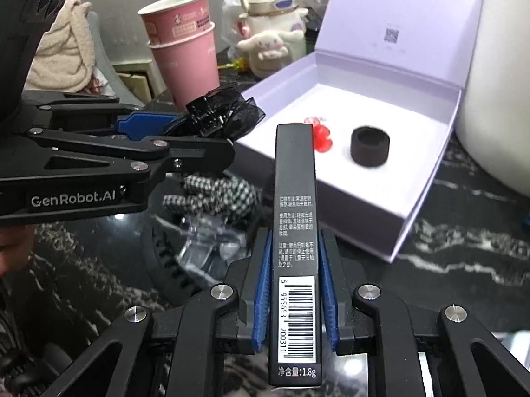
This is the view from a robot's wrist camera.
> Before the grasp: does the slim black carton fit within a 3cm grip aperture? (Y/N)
Y
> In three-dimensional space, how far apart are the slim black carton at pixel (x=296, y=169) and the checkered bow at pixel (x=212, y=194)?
~15.8cm
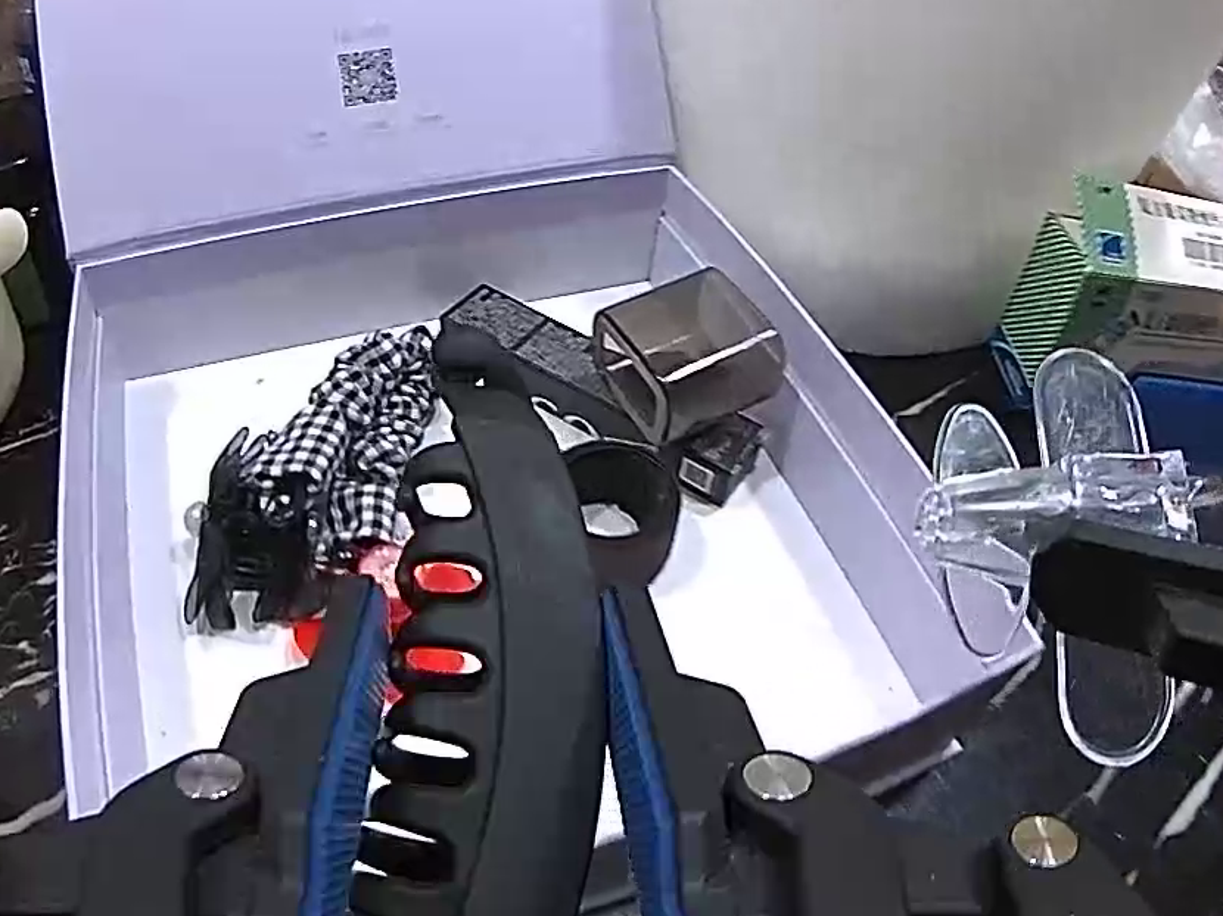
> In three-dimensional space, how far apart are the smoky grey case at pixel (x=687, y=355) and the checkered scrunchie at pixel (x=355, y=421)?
~10.0cm
